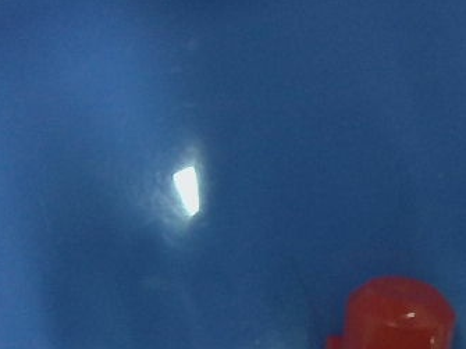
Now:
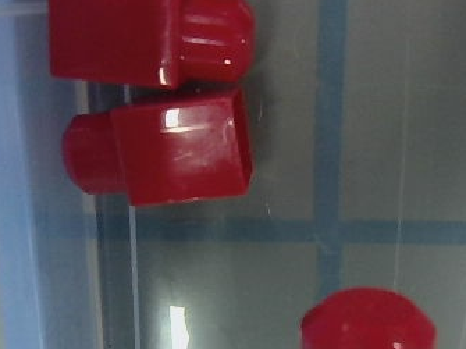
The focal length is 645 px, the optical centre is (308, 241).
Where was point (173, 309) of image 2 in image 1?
out of view
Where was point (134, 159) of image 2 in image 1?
out of view
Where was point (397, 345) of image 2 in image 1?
moved
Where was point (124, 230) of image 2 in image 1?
out of view
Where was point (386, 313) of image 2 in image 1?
moved
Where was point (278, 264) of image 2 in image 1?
out of view
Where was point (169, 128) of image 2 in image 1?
out of view
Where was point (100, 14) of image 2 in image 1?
out of view
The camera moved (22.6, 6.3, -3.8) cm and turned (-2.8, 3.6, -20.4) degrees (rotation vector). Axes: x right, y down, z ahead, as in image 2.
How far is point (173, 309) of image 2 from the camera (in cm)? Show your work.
Same point in image 1: out of view, so can't triangulate
Estimated depth ≈ 25.2 cm
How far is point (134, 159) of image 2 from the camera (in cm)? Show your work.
Same point in image 1: out of view, so can't triangulate
Estimated depth ≈ 19.5 cm
